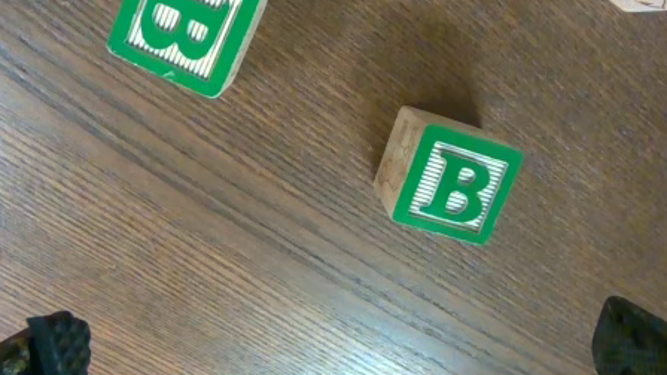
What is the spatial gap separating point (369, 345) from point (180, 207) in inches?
3.44

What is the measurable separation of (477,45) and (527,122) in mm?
32

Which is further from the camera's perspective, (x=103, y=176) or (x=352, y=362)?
(x=352, y=362)

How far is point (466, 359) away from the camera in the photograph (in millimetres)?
192

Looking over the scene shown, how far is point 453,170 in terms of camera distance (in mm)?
134

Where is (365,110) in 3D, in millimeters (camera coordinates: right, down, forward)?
(10, -25, 157)

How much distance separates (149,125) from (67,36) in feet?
0.116

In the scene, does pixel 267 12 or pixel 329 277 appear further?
pixel 329 277

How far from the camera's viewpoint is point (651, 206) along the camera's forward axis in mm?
177

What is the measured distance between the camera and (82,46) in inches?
5.67

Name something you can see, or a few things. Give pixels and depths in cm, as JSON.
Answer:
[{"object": "counter", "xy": [75, 225], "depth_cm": 16.2}]

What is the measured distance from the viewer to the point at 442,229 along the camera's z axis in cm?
14.0

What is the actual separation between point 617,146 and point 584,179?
0.016m

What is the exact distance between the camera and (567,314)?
7.43 inches

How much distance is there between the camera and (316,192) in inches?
6.49

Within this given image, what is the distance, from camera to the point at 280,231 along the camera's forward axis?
168 millimetres

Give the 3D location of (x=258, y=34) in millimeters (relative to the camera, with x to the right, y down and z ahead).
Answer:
(-23, -47, 147)

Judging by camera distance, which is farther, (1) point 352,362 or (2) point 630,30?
(1) point 352,362
